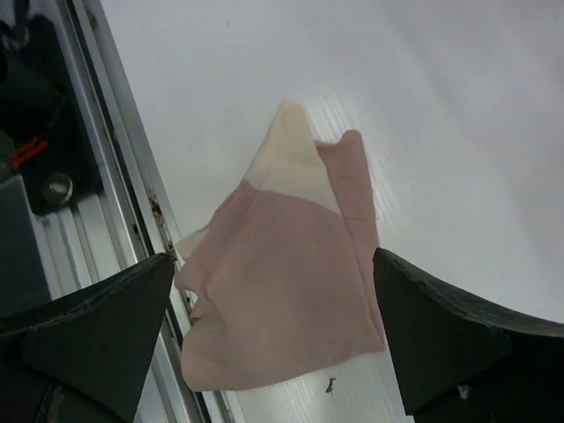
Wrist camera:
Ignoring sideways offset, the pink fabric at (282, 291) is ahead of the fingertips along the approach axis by 4.5 cm.
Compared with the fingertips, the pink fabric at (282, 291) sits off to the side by 0.4 cm to the right.
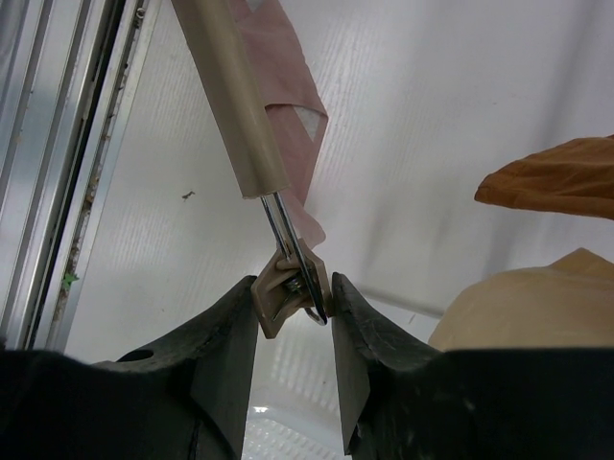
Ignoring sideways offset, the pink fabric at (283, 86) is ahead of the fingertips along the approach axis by 25.3 cm.
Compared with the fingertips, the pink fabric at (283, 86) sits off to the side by 1.7 cm to the left.
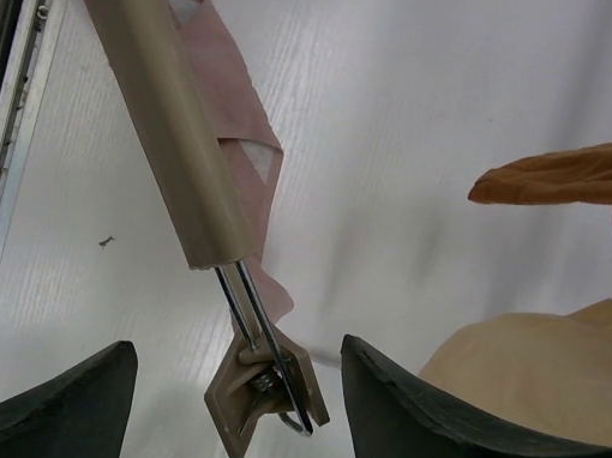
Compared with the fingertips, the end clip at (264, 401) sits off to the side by 0.8 cm to the right.
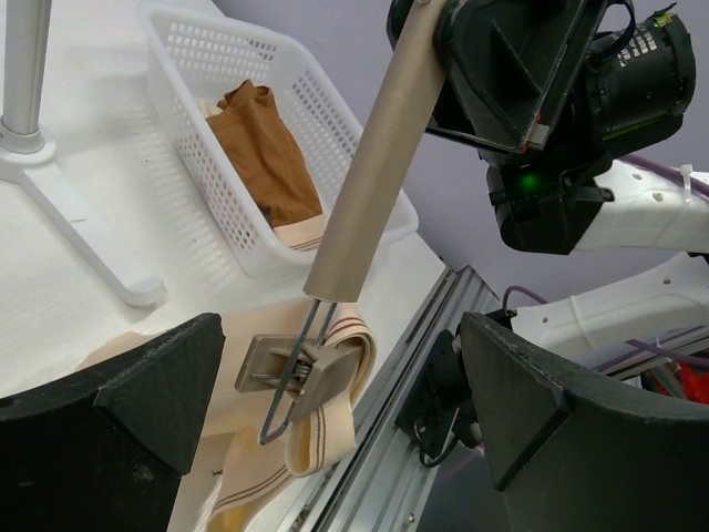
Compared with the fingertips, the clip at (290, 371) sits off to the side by 1.8 cm to the left.
